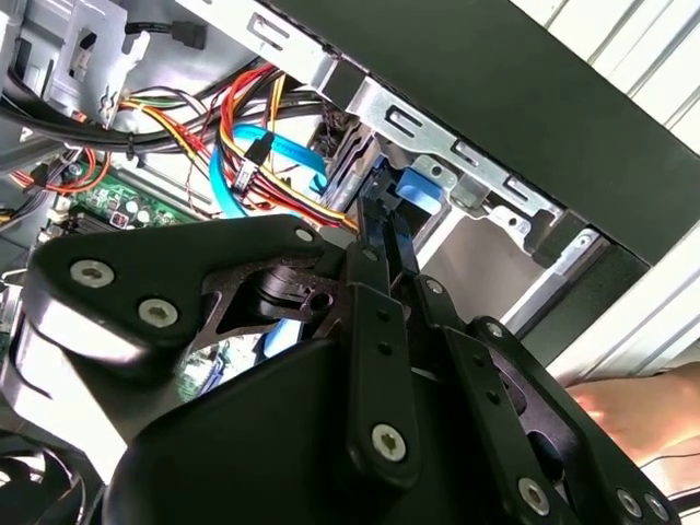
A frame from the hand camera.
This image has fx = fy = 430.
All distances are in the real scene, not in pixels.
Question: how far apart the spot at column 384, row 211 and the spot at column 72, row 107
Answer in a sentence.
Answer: As the crow flies, the spot at column 384, row 211 to the spot at column 72, row 107 is 18.9 cm.

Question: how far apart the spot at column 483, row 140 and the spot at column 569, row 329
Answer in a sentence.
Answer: As the crow flies, the spot at column 483, row 140 to the spot at column 569, row 329 is 8.4 cm.

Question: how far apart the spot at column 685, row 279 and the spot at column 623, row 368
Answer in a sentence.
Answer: As the crow flies, the spot at column 685, row 279 to the spot at column 623, row 368 is 9.9 cm.

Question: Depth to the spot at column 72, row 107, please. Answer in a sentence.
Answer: Looking through the camera, the spot at column 72, row 107 is about 23.2 cm away.

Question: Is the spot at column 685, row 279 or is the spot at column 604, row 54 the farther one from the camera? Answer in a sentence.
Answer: Ranking the spot at column 685, row 279 and the spot at column 604, row 54 by depth, the farther comes out as the spot at column 685, row 279.

